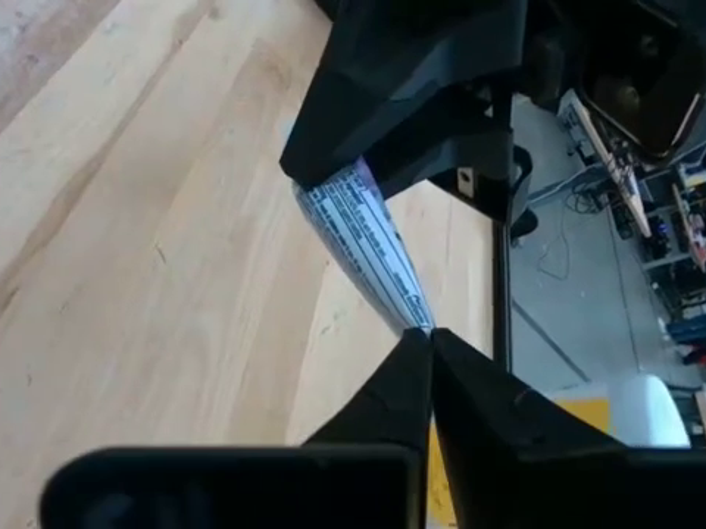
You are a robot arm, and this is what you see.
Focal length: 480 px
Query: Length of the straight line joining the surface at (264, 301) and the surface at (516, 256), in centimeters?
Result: About 296.3 centimeters.
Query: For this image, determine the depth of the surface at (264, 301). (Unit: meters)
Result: About 0.363 meters.
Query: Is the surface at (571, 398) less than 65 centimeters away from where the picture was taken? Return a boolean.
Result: True
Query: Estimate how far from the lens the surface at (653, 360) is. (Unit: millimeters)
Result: About 4469 millimeters.
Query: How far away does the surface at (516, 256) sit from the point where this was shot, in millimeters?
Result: About 3091 millimeters.
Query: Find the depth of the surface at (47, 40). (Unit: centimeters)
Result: About 29.7 centimeters.
